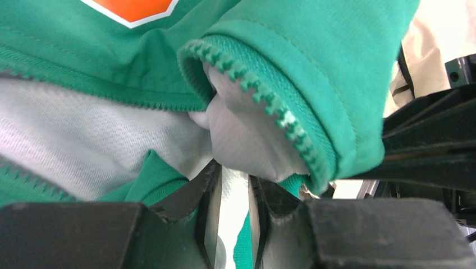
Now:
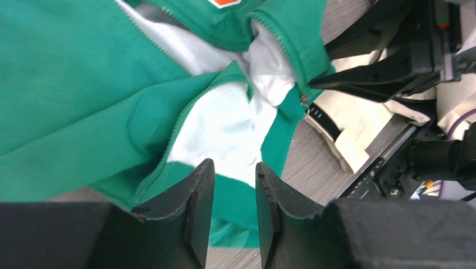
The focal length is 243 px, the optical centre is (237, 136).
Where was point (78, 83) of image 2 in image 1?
out of view
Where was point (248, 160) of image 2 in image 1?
out of view
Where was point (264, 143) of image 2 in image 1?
[238, 238]
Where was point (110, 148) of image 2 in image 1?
out of view
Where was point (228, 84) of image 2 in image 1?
hidden
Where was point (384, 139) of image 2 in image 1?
hidden
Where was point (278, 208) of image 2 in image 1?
on the gripper
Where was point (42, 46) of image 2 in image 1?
out of view
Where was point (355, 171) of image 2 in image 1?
hidden
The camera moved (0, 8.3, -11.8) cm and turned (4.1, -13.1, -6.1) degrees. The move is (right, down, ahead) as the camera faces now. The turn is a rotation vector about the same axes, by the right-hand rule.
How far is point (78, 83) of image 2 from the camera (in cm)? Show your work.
Match in image 1: out of view, so can't triangulate
Depth by eye ≈ 18.8 cm
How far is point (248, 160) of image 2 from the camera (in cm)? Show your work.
Match in image 1: out of view, so can't triangulate
Depth by eye ≈ 24.3 cm
